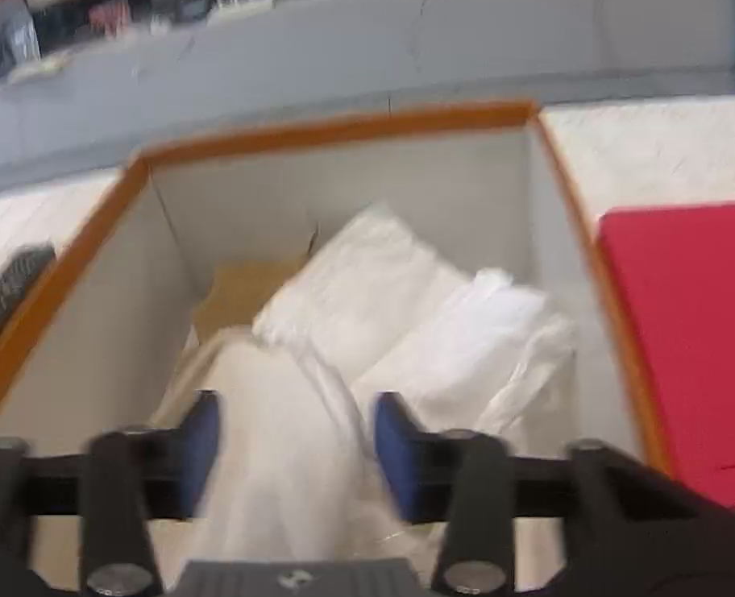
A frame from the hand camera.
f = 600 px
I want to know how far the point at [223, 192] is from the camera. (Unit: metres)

0.32 m

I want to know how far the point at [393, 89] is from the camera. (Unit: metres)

1.67 m

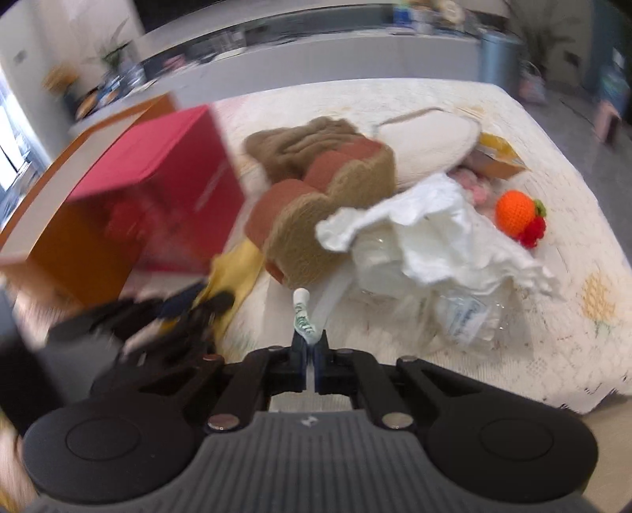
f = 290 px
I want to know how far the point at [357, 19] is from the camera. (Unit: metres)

1.33 m

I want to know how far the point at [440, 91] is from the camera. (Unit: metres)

0.43 m

